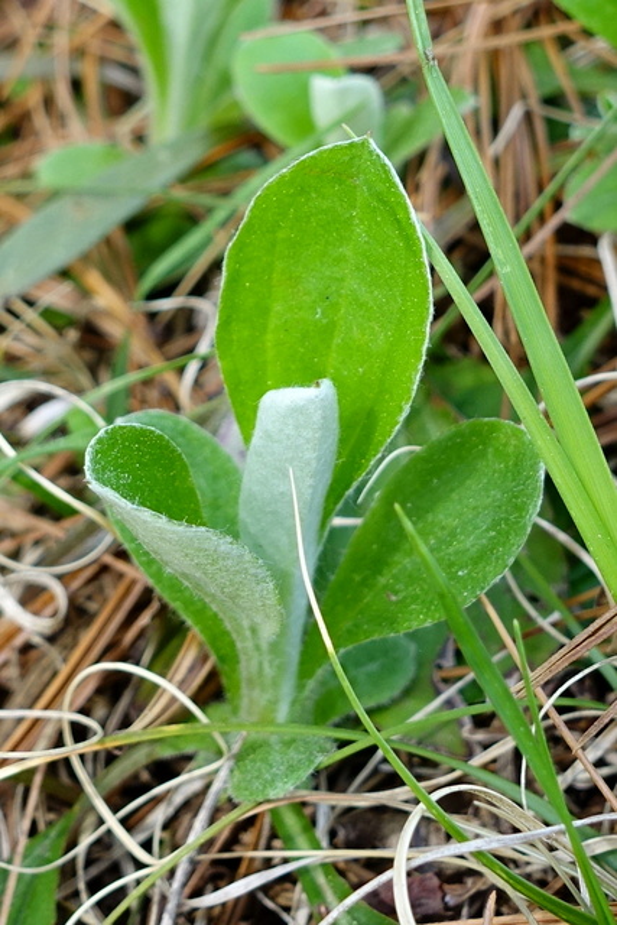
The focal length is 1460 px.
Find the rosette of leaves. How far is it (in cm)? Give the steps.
Position in the image: (330, 434)
Edge pixels: (278, 792), (347, 145)
Span in pixels = √((347 - 278)² + (792 - 145)²) = 651 px
Physical span ≈ 7.1 cm
Distance from the camera = focal length · physical span / span in pixels = 1460 · 7.1 / 651 = 15.9 cm
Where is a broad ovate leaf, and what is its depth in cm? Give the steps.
Position in the image: (330, 298)
Edge pixels: (327, 515), (333, 145)
Span in pixels = √((333 - 327)² + (515 - 145)²) = 370 px
Physical span ≈ 4.0 cm
Distance from the camera = focal length · physical span / span in pixels = 1460 · 4.0 / 370 = 15.8 cm
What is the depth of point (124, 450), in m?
0.151
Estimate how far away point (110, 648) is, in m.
0.193
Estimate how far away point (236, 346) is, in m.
0.161
